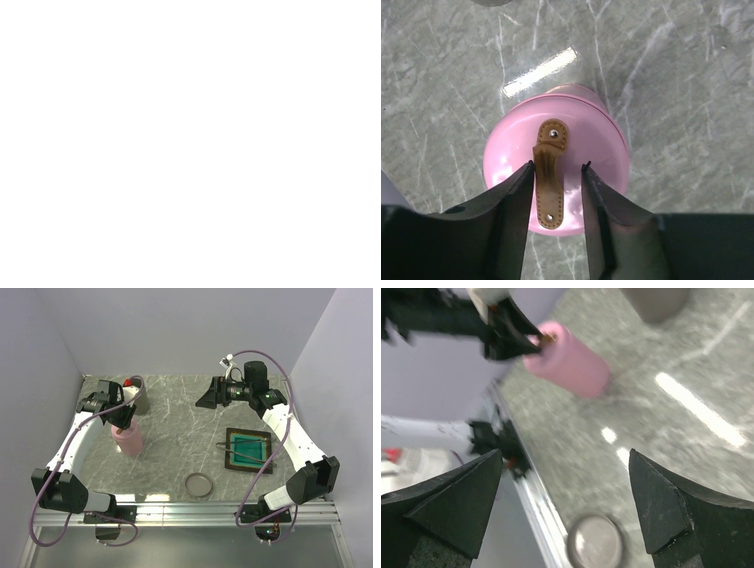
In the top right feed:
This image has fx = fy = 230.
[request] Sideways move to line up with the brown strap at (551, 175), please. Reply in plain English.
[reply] 0.4 cm to the left, roughly.
